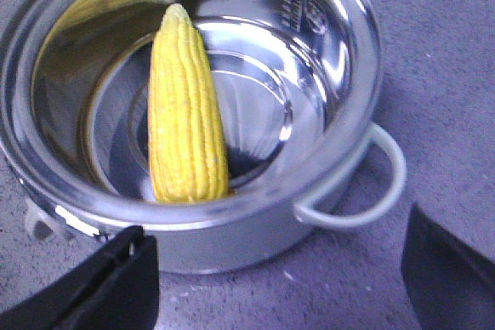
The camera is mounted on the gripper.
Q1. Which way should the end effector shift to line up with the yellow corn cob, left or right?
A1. Left

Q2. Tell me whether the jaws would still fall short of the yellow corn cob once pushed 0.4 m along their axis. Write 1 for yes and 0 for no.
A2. 0

